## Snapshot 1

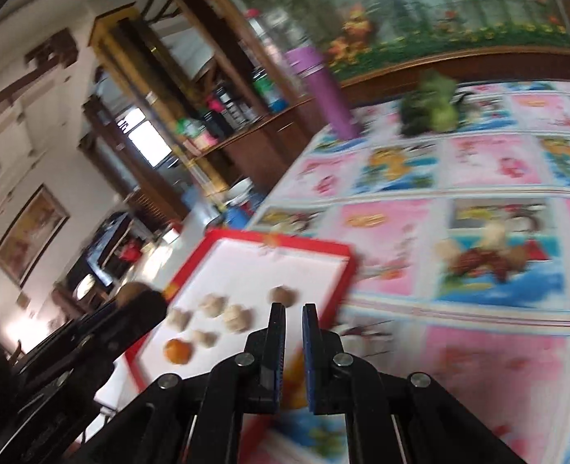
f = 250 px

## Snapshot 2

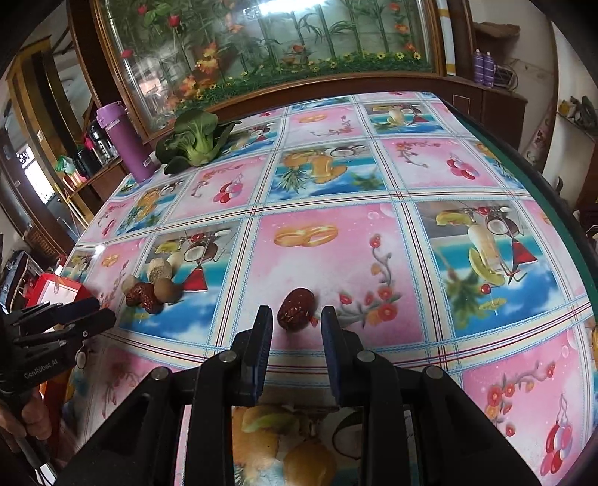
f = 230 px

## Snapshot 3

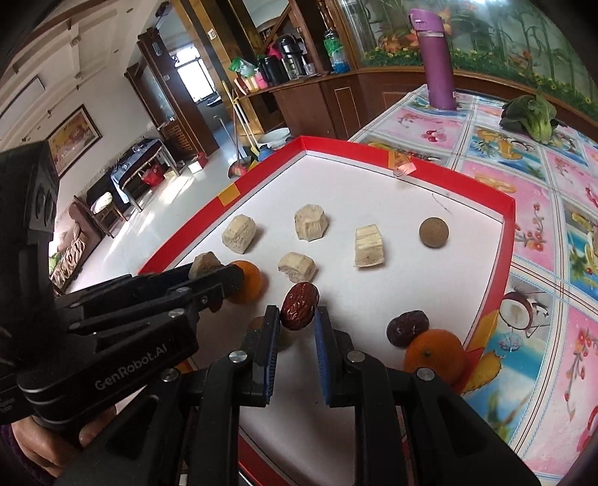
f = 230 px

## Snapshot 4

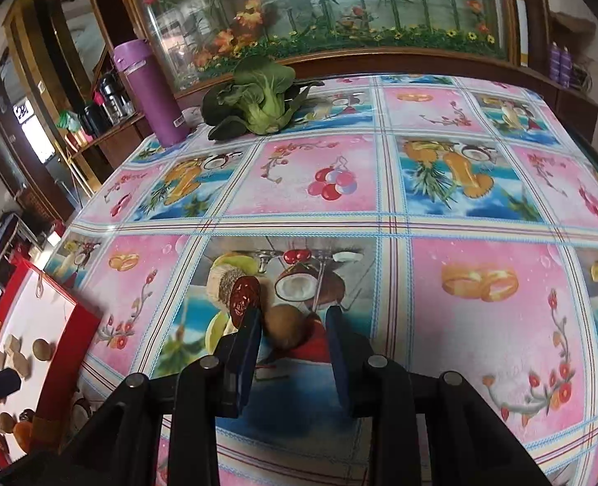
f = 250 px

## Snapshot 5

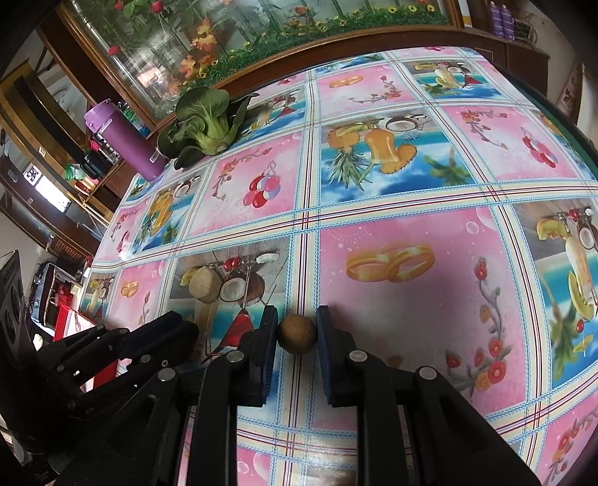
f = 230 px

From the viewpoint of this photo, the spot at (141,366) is 101mm away.
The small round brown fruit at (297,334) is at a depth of 107mm.
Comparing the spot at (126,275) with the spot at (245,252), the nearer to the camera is the spot at (245,252).
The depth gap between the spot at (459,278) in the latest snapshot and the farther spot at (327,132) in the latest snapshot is 113mm.
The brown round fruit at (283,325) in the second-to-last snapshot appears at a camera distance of 117mm.
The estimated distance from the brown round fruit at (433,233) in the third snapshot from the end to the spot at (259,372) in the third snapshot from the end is 142mm.
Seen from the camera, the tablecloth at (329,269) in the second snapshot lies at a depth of 163mm.
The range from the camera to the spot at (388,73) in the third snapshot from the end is 888mm.
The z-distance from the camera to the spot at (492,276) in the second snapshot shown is 122mm.
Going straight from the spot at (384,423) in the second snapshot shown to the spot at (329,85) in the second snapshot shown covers 1206mm.
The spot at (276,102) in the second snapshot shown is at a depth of 973mm.
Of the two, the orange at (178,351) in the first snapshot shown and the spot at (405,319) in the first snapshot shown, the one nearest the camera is the spot at (405,319) in the first snapshot shown.
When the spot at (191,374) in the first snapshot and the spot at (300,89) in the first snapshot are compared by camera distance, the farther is the spot at (300,89) in the first snapshot.
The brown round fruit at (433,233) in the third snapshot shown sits 142mm from the camera.
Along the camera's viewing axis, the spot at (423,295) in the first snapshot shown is 182mm out.
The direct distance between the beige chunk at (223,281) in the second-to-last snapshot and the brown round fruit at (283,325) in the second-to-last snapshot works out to 49mm.
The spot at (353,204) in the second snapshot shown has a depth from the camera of 201mm.
